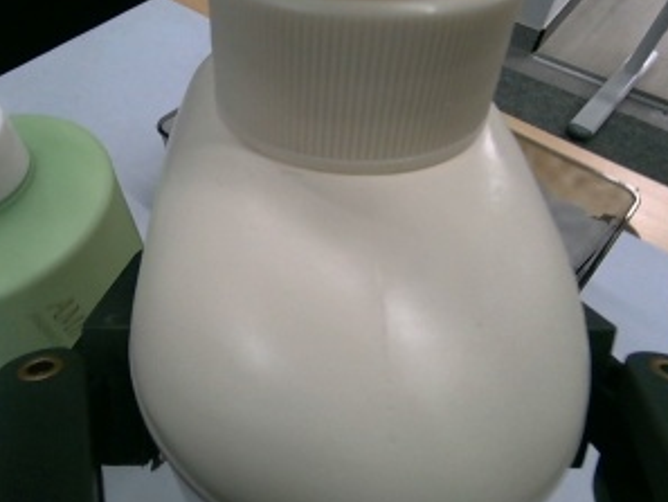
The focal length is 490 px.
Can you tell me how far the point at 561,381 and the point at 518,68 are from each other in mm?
1707

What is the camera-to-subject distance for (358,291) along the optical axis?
63 millimetres

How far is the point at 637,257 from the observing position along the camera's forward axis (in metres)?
0.374

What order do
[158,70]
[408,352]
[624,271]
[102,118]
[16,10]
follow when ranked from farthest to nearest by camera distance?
[16,10]
[158,70]
[102,118]
[624,271]
[408,352]

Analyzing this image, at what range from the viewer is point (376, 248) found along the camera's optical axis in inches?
2.60

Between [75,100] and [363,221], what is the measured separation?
46.5cm

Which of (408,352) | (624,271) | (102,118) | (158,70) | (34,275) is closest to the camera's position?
(408,352)

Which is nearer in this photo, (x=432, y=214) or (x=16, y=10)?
(x=432, y=214)

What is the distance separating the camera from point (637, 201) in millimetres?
298

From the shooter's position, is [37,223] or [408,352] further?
[37,223]

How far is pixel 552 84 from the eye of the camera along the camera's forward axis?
5.065ft

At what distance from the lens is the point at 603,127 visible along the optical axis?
1.439 metres

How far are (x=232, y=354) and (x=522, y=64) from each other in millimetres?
1756

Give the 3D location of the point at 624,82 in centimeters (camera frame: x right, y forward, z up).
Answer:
(83.1, 150.2, 48.8)

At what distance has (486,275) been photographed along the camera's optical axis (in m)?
0.068

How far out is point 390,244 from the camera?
0.067 meters

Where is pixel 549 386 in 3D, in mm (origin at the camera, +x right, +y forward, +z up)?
(28, 68, -18)

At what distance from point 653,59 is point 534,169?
1.580 metres

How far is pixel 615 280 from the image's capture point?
0.361 metres

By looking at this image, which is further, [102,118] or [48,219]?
[102,118]

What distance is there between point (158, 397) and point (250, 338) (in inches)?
0.61

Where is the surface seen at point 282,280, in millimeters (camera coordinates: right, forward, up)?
(-7, 63, -4)

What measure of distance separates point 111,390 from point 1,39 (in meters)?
1.492
